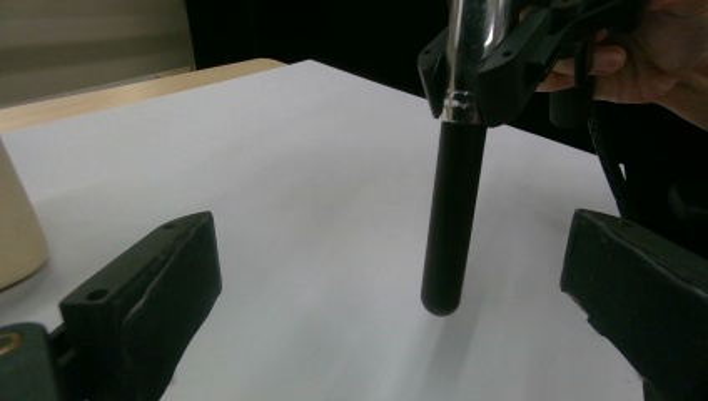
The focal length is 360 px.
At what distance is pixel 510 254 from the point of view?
28.6cm

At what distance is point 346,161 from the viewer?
1.194ft

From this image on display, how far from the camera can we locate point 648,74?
195mm

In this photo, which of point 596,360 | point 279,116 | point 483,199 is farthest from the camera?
point 279,116

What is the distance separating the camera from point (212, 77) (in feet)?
1.786

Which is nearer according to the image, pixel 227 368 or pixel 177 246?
pixel 177 246

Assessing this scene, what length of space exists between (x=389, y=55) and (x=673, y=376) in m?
1.127

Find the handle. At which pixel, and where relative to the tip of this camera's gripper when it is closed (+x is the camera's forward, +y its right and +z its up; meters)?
(453,218), offset (0.021, 0.027, 0.001)

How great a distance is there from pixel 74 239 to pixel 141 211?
43 mm

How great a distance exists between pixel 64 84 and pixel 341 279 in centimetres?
157.0

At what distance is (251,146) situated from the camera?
0.358m

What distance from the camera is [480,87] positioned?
0.117 metres

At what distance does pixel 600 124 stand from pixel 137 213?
31.3 centimetres

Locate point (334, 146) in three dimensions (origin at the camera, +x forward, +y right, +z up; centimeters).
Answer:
(38.6, -2.1, 5.8)

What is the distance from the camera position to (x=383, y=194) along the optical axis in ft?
1.070

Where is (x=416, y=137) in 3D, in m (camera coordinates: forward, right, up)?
(0.437, 0.075, 0.076)

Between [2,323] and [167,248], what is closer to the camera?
[167,248]

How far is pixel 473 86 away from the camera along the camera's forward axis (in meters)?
0.123
